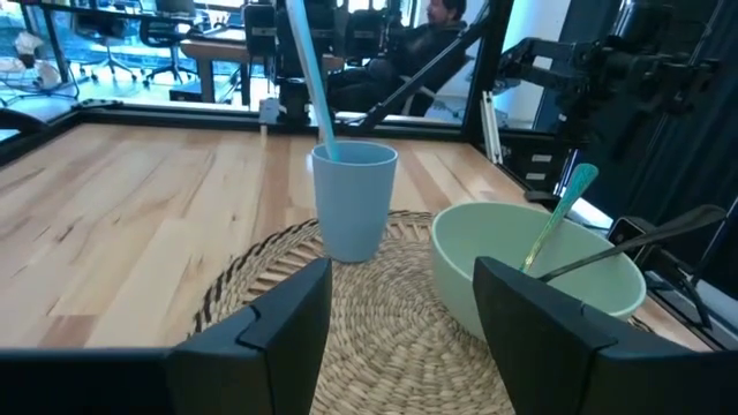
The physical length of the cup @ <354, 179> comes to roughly 11.8 cm.
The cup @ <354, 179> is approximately 6.6 cm in width.
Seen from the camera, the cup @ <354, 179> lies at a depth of 31.5 cm.
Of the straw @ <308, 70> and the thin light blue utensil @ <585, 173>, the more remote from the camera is the thin light blue utensil.
